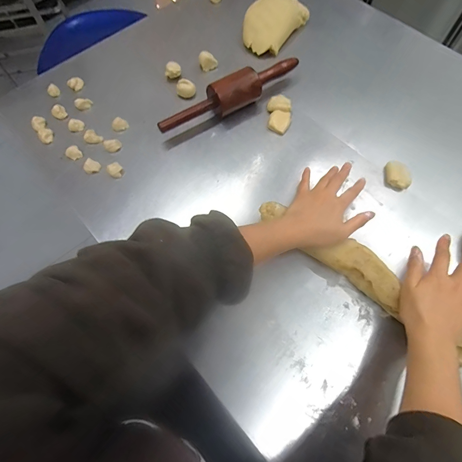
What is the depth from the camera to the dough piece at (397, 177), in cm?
50.3
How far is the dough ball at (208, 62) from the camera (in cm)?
61.9
